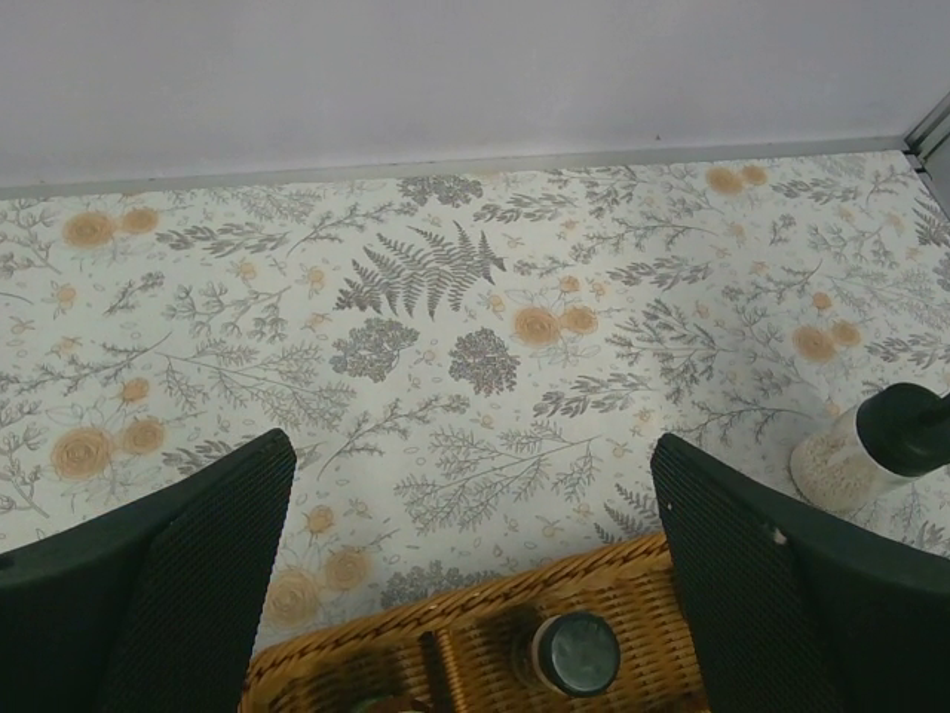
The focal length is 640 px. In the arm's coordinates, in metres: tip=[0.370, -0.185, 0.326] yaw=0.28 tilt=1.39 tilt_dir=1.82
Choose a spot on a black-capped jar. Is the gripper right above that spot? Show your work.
Black-capped jar: pixel (566, 660)
Spot straight below the gripper: (411, 612)
Gap right in the image: about 0.077 m
Gap up in the image: about -0.029 m
Image right, in the arm's axes = (cos(yaw), sin(yaw)) = (cos(0.28), sin(0.28)) = (0.961, 0.276)
Image up, in the arm's axes = (-sin(yaw), cos(yaw)) = (-0.276, 0.961)
Move = gap right * image right + gap up * image up = 0.077 * (0.961, 0.276) + (-0.029) * (-0.276, 0.961) = (0.082, -0.007) m
Goal = tip + move = (0.370, -0.185) + (0.082, -0.007) = (0.452, -0.192) m
Distance to move = sqrt(0.082^2 + (-0.007)^2) = 0.082 m
Lined up (within 0.02 m)? 0.082 >= 0.02, so no
